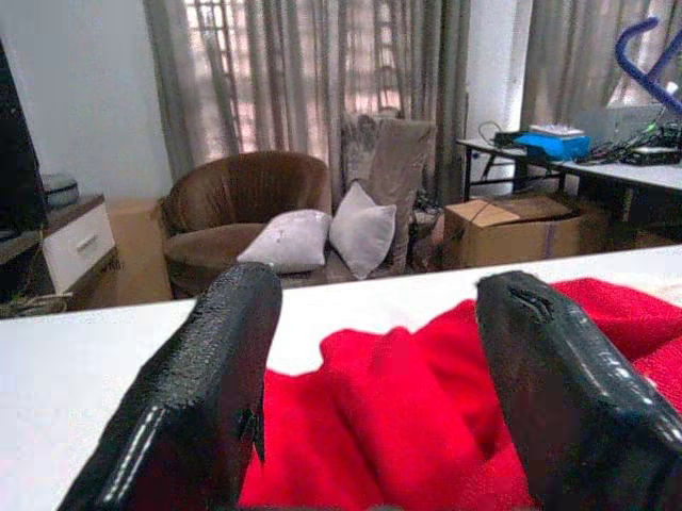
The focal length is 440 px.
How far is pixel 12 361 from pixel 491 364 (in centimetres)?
56.3

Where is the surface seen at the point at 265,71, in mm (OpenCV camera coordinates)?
(-334, -813, 1839)

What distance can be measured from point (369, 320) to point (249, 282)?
1.395 feet

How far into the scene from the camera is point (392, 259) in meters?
1.268

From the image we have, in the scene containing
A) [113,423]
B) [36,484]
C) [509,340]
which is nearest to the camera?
[113,423]

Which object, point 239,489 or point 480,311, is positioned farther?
point 480,311

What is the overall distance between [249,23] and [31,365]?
1.690 metres

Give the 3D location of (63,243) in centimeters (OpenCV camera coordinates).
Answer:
(-88.2, -5.6, 134.6)

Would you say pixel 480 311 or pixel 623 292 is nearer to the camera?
pixel 480 311

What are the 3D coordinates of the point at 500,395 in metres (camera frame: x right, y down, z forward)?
(0.032, 0.028, 0.089)

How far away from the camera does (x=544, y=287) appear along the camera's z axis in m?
0.082

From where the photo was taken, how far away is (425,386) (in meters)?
0.159

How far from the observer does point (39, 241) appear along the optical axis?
124.1 cm

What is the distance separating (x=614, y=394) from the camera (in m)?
0.060

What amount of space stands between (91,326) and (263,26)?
1619mm

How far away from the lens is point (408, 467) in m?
0.137

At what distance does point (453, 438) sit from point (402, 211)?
1.126 m

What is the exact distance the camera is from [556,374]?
0.068m

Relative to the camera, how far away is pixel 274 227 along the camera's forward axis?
129.8cm

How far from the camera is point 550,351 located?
7.0 centimetres

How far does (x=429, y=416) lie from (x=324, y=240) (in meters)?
1.184

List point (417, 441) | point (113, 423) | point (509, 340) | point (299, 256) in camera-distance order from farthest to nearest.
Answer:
1. point (299, 256)
2. point (417, 441)
3. point (509, 340)
4. point (113, 423)

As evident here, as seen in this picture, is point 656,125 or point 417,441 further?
point 656,125
